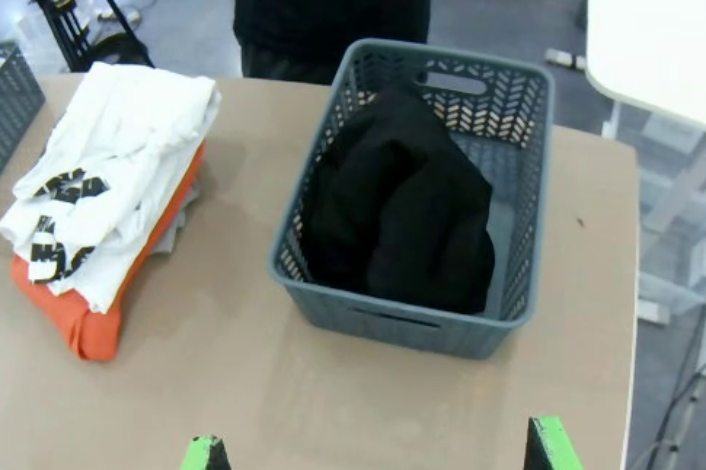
To get the grey basket at 494,102 more centred, should the arm rotate the camera a bit left?
no

If the grey basket at 494,102 slid sideways at a constant speed, which way, right or left, would get it out of the photo sooner?
right

